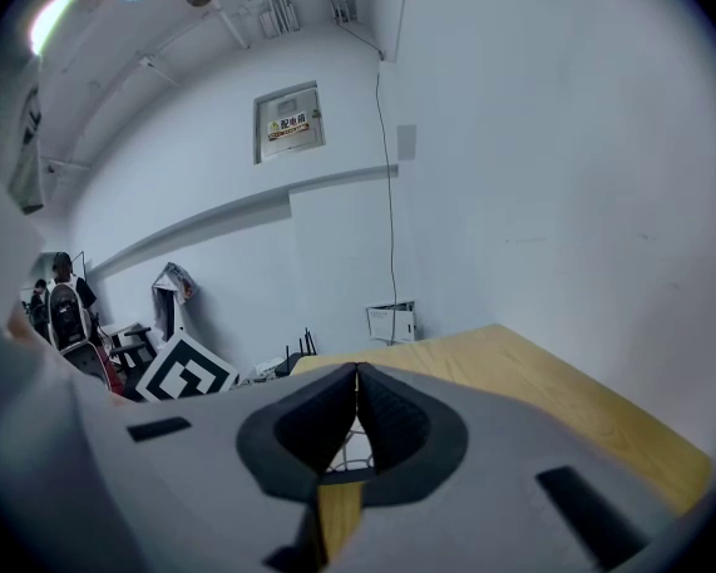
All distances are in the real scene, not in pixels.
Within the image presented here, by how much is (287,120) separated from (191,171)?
799 mm

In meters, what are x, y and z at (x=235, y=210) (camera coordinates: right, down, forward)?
(-0.858, -0.522, 1.115)

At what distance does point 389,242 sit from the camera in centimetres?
103.9

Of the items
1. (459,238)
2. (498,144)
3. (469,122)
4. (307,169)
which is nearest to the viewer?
(498,144)

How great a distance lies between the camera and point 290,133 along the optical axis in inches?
36.58

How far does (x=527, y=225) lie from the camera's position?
326 mm

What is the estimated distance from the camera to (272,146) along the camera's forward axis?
947mm

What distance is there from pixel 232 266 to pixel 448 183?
1384 millimetres

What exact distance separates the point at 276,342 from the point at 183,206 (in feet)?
3.97

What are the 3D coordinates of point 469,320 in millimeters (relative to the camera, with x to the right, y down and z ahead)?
(436, 138, 680)

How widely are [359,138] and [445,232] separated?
722 millimetres

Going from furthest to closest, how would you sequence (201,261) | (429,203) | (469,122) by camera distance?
(201,261)
(429,203)
(469,122)

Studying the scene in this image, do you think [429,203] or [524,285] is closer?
[524,285]

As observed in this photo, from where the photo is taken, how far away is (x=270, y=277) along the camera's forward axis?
1.19m

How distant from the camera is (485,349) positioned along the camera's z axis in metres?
0.40

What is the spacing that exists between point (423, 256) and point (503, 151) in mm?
702

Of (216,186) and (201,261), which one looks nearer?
(216,186)

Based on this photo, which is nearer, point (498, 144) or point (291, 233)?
point (498, 144)

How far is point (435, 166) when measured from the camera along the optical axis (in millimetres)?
679

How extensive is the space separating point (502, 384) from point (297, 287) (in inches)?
44.79

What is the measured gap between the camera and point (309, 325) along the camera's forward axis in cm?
123.8

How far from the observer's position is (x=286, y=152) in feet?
3.13

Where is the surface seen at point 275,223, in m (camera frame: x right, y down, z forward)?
(-0.540, -0.403, 1.129)
